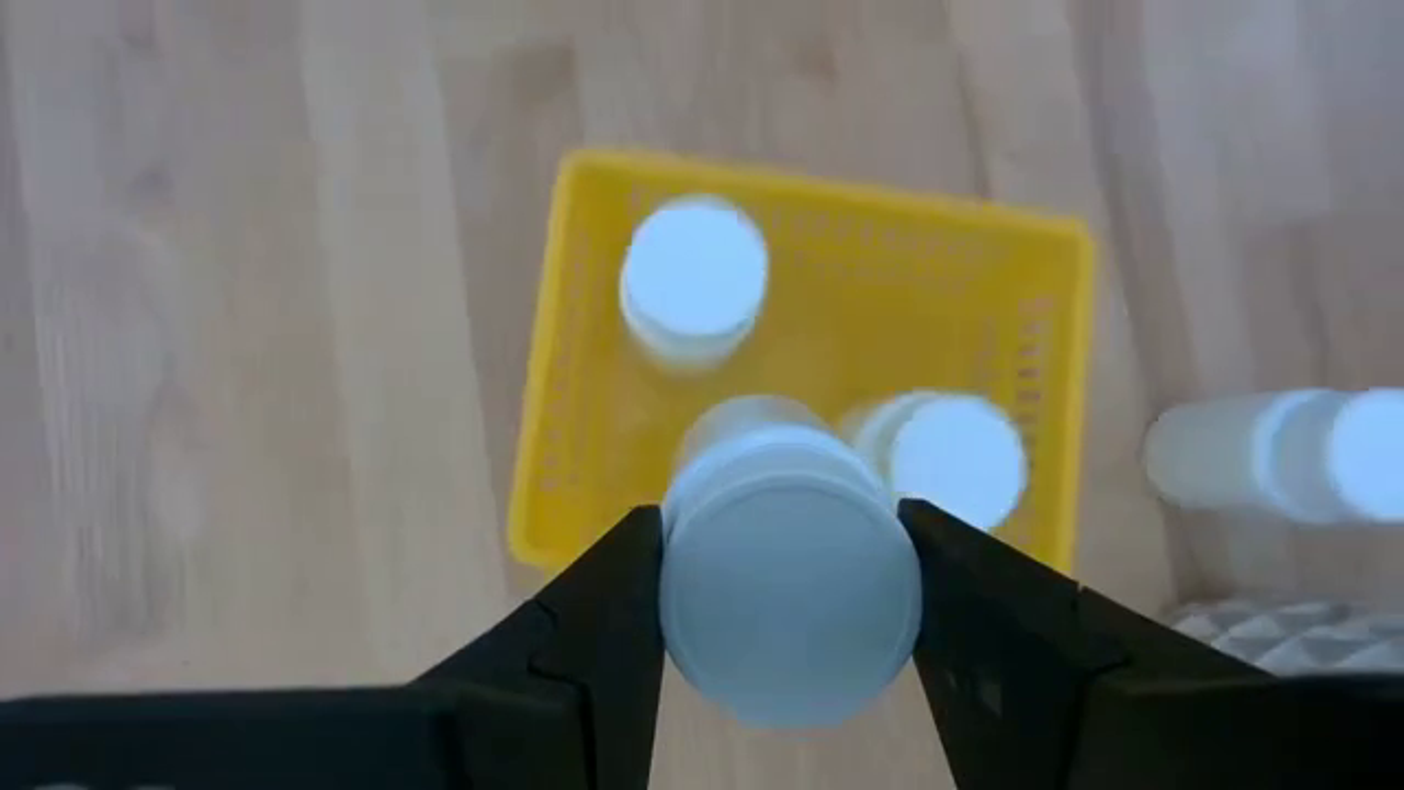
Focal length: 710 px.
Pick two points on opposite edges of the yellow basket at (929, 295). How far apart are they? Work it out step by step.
Real size ≈ 14.9 cm
Opposite edges: (532, 356), (1081, 396)
Apparent size = √((1081 - 532)² + (396 - 356)²) = 550 px
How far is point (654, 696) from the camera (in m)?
0.092
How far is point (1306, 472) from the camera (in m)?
0.194
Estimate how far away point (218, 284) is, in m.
0.237
